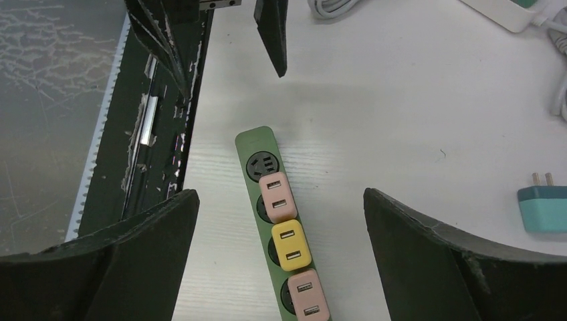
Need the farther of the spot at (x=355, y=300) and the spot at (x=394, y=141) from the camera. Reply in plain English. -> That's the spot at (x=394, y=141).
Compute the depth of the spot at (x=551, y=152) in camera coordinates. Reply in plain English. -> I'd say 32.3 cm.
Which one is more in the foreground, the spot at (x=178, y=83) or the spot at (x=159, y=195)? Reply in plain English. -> I'd say the spot at (x=178, y=83).
